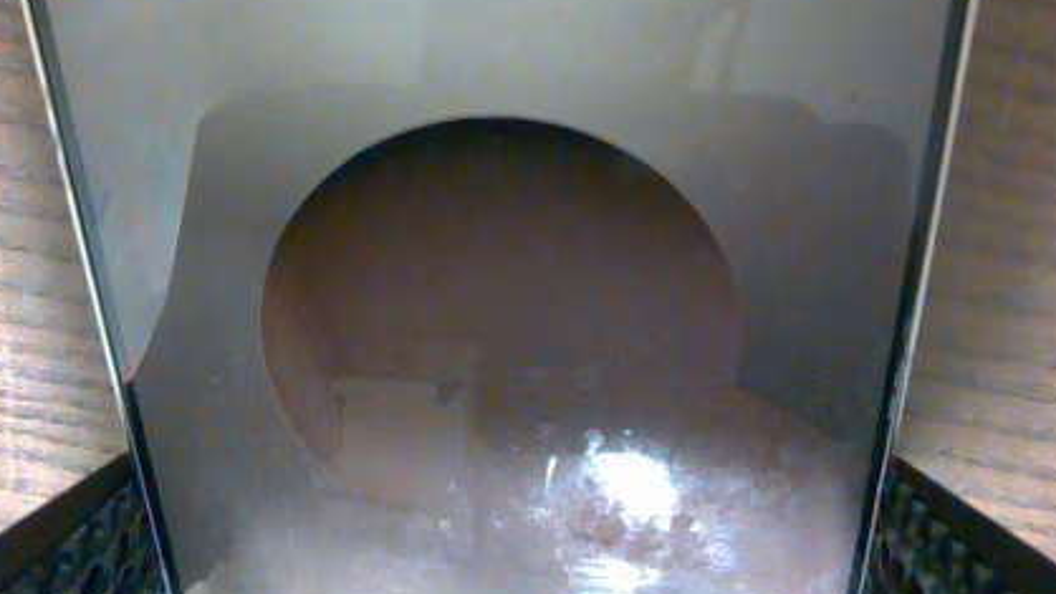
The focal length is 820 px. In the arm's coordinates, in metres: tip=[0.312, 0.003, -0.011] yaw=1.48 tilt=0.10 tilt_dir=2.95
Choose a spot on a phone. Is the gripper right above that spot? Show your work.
Phone: pixel (498, 26)
Spot straight below the gripper: (505, 506)
Error right in the picture ≈ -0.001 m
Error up in the picture ≈ 0.055 m
Picture right, in the arm's axes = (cos(yaw), sin(yaw)) = (cos(1.48), sin(1.48)) = (0.091, 0.996)
Picture up, in the arm's axes = (-sin(yaw), cos(yaw)) = (-0.996, 0.091)
Move = error right · picture right + error up · picture up = -0.001 · (0.091, 0.996) + 0.055 · (-0.996, 0.091) = (-0.055, 0.004) m
Target = tip + move = (0.312, 0.003) + (-0.055, 0.004) = (0.257, 0.007) m
Length of the move = √((-0.055)² + 0.004²) = 0.055 m
Lined up (within 0.02 m)? 0.055 ≥ 0.02, so no
